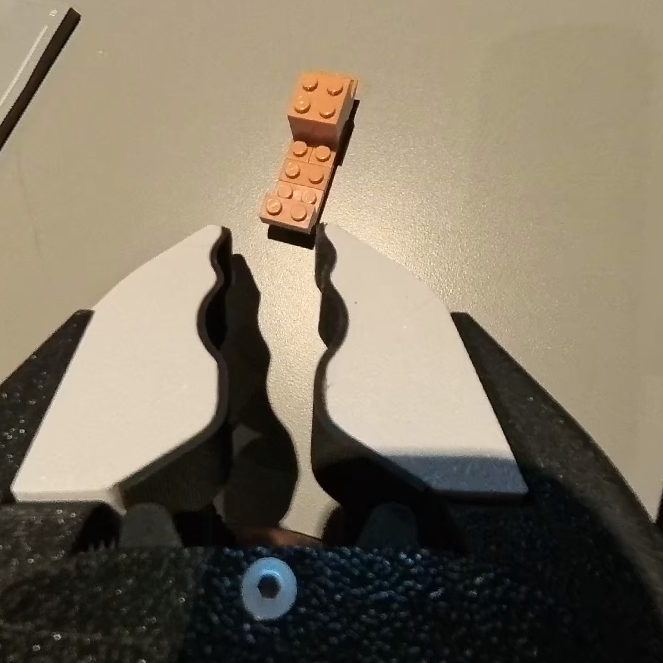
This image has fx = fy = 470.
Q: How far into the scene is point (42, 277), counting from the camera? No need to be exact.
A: 15cm
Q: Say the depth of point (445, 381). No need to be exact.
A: 8cm
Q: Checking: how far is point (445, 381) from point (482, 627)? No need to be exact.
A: 4cm
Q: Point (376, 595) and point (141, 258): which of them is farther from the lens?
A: point (141, 258)
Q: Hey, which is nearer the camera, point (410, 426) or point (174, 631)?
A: point (174, 631)
